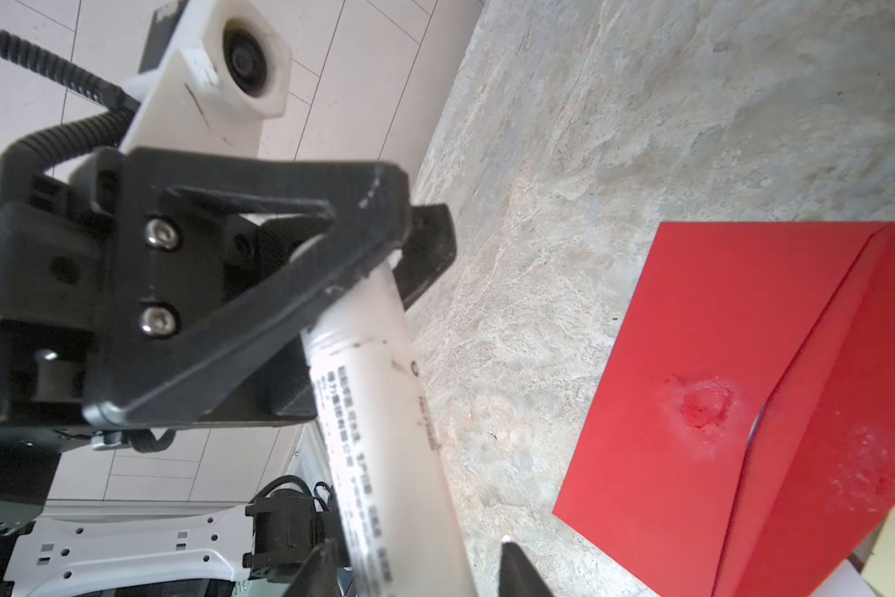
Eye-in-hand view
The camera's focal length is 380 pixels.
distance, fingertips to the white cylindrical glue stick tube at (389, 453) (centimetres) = 3.6
